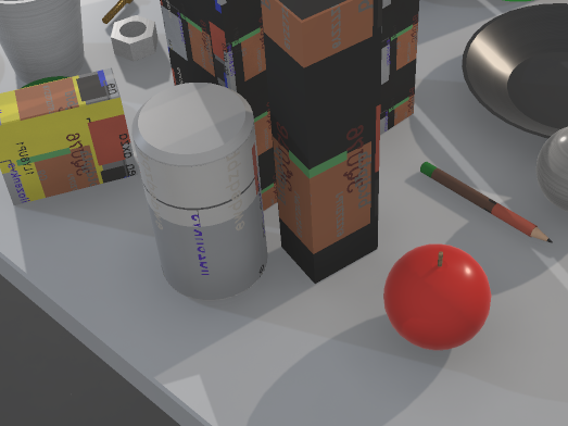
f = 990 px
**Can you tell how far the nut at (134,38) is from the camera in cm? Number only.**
75.7

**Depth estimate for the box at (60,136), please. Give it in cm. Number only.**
63.6

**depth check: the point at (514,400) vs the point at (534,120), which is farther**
point at (534,120)

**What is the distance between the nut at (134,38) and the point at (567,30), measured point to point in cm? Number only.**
32.8

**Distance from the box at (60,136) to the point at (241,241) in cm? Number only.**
15.1

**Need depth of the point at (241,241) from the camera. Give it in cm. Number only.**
57.0

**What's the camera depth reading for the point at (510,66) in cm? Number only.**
72.9

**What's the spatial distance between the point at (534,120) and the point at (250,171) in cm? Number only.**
24.7

